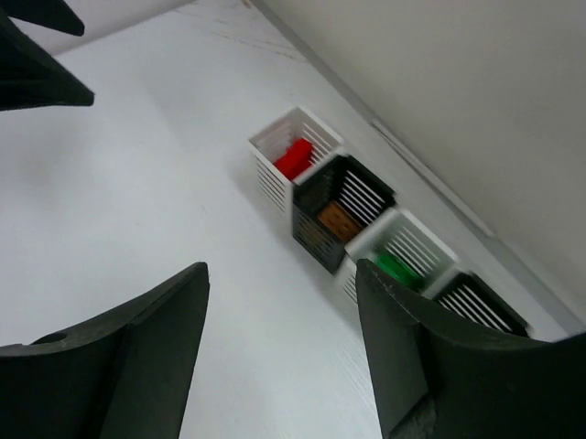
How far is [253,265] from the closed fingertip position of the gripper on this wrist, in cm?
30.1

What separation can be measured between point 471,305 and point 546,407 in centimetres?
35.0

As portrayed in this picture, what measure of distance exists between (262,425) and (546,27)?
0.45 m

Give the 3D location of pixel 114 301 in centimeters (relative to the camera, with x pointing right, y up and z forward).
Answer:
(-21.3, -9.4, 42.5)

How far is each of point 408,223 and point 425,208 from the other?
0.14m

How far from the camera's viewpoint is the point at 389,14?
0.44 metres

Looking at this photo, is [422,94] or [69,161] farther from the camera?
[69,161]

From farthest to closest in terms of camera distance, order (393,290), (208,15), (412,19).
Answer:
(208,15)
(412,19)
(393,290)

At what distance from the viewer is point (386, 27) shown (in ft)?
1.50

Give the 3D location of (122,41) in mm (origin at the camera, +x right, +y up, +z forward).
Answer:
(-297, 311, 616)

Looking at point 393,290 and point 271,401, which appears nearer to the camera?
point 393,290

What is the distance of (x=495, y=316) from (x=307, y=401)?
0.678 feet

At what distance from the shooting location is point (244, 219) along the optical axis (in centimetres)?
47.1

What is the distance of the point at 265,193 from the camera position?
1.601ft

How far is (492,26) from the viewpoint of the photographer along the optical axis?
34.2cm

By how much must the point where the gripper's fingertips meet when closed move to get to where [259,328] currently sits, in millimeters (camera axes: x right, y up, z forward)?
(-35, -103, 263)

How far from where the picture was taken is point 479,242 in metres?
0.46

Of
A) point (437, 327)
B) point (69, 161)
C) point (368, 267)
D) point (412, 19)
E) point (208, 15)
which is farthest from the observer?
point (208, 15)

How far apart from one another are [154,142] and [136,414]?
50.1 centimetres

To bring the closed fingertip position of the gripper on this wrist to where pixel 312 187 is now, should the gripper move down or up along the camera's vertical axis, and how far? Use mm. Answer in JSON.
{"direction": "up", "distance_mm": 56}

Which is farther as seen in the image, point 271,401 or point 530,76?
point 271,401

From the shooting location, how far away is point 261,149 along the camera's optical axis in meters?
0.42

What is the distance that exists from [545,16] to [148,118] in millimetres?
495

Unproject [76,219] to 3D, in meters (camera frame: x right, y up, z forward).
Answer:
(-0.286, 0.003, 0.470)

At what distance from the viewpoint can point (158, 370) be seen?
94mm

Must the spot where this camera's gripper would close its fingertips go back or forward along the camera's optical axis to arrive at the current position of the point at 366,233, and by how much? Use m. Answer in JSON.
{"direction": "forward", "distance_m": 0.196}

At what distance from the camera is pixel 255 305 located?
0.42 metres
